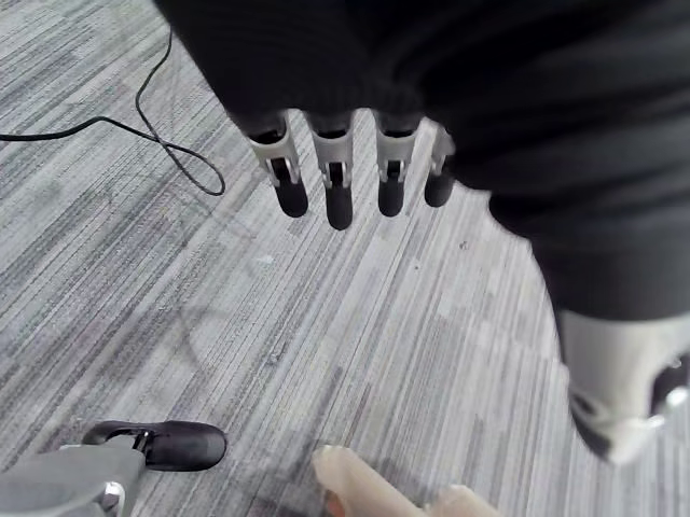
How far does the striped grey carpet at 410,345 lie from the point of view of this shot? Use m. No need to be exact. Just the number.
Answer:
0.75
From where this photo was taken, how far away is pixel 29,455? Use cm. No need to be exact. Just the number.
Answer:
45
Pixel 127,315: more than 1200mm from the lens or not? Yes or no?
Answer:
No.
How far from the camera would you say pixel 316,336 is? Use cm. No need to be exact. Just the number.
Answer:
67
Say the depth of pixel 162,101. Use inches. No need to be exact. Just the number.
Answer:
27
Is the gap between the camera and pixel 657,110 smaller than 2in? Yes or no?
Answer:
No.
